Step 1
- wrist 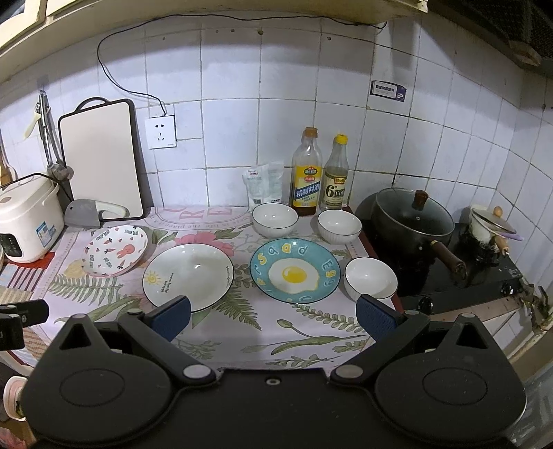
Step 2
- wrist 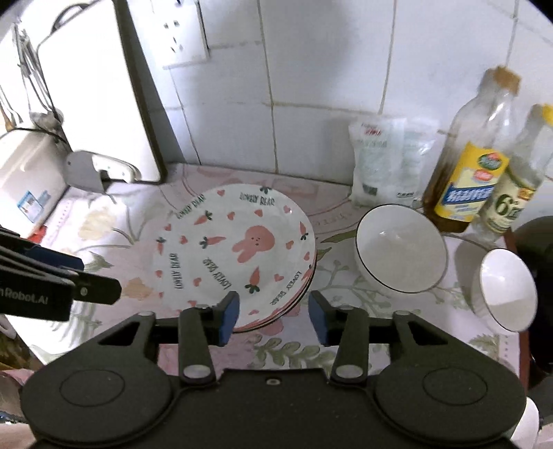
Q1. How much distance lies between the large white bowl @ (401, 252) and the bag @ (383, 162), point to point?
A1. roughly 11.7 centimetres

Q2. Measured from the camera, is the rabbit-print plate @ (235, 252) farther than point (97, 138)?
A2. nope

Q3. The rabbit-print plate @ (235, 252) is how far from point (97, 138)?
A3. roughly 36.0 centimetres

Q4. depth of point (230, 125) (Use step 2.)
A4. roughly 36.4 centimetres

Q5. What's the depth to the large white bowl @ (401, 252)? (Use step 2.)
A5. roughly 29.7 centimetres

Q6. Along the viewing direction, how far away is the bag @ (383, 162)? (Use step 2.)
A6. roughly 29.7 centimetres

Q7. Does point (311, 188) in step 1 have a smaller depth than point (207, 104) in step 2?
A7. nope

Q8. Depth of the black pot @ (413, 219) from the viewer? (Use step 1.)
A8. roughly 61.3 centimetres

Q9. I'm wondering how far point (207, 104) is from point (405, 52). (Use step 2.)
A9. roughly 28.4 centimetres

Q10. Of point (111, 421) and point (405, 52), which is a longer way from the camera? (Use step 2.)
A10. point (405, 52)

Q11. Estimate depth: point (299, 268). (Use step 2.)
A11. roughly 27.9 centimetres

